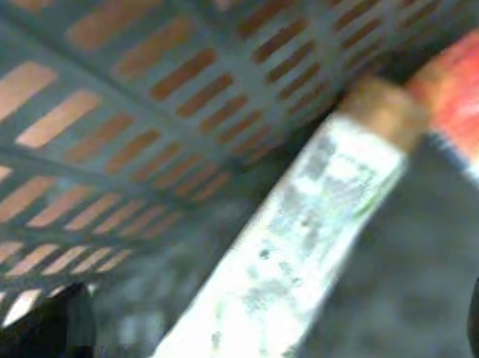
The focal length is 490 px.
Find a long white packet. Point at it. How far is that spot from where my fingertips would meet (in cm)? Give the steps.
Where the fingertips would meet: at (280, 309), depth ≈ 9.5 cm
Long white packet: at (284, 248), depth ≈ 25.7 cm
Forward = object depth − fingertip depth = 25.7 − 9.5 = 16.2 cm
Right of the fingertips ≈ 0.1 cm
Down from the fingertips ≈ 2.5 cm
Distance = √(forward² + right² + down²) = √(16.2² + 0.1² + 2.5²) = 16.4 cm
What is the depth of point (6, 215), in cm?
16.9
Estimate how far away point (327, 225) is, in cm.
24.8
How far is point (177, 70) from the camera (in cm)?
16.0
